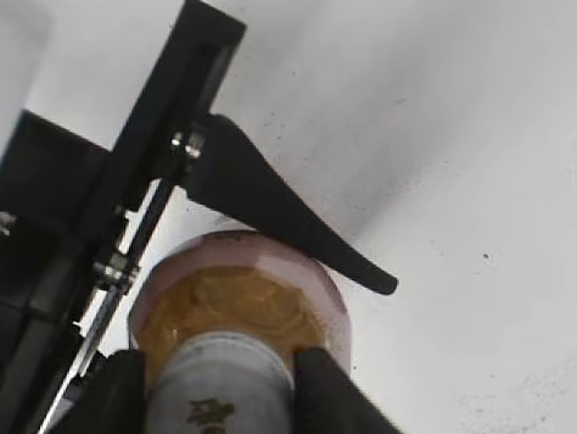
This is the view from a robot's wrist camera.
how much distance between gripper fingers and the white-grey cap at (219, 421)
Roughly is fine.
14 millimetres.
